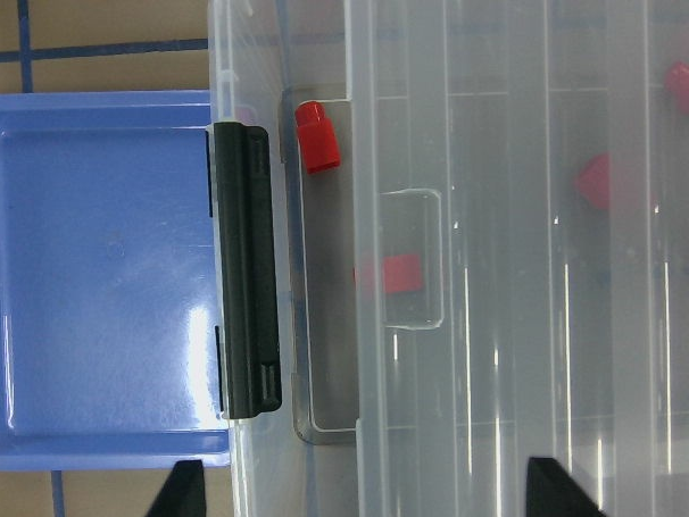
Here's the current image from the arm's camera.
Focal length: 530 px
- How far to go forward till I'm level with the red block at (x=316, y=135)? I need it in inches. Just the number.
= 12.1
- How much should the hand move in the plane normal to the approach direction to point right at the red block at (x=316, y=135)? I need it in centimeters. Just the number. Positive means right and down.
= (-2.2, -14.5)
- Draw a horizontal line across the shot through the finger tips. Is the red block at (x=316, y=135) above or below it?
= above
